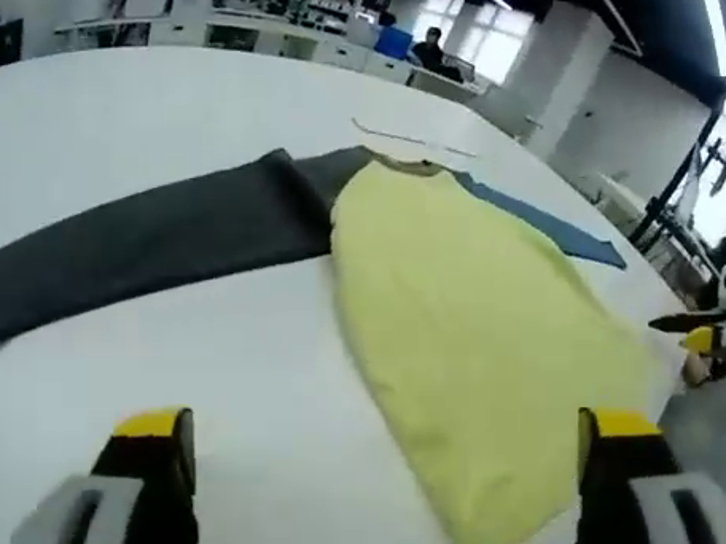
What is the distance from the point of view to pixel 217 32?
3.262 metres

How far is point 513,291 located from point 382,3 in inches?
209.88

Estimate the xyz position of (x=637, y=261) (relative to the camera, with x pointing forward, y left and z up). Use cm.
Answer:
(61.3, -66.3, 2.5)

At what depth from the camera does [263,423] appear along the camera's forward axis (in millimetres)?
151

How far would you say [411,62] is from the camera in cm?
235.7

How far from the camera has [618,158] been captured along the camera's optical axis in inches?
138.64

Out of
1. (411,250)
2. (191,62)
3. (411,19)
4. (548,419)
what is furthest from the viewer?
(411,19)

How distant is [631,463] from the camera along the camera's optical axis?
5.8 centimetres

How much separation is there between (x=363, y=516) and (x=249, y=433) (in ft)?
0.225

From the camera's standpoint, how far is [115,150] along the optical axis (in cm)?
27.0

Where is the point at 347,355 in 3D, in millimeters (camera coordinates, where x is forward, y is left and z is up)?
(199, 9, -50)

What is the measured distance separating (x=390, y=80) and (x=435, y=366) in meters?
2.542

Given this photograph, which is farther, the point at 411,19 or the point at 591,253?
the point at 411,19

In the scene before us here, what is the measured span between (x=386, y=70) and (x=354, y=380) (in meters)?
2.543

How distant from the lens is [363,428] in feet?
0.547

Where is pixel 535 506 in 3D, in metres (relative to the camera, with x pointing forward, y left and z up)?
(0.147, -0.103, -0.145)

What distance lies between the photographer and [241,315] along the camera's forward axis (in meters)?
0.194

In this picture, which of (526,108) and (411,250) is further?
(526,108)

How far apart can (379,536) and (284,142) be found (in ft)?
1.326

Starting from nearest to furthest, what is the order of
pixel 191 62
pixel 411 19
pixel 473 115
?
pixel 191 62, pixel 473 115, pixel 411 19

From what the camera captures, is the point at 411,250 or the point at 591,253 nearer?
the point at 411,250

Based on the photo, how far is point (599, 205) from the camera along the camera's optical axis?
2.018 m

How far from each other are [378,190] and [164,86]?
1.443 feet
